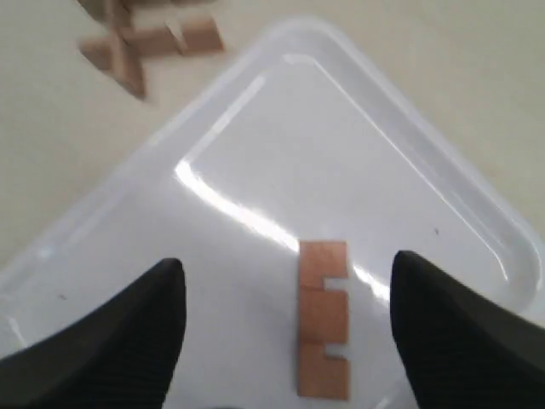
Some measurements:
Operator: From the viewpoint of this shot, is pixel 116,119 under 50 centimeters away?
a: No
b: Yes
Robot: b
Operator: I'd like the distance from the camera to pixel 342,31.
a: 42.6 centimeters
b: 24.0 centimeters
Robot: b
Operator: Is pixel 17,103 farther from the camera than pixel 318,294, or is it the other way around?
a: pixel 318,294
b: pixel 17,103
Robot: b
Operator: From where this photo was taken, how far away is pixel 320,163?
a: 23.1 centimeters
b: 43.2 centimeters
c: 12.4 centimeters
Robot: a
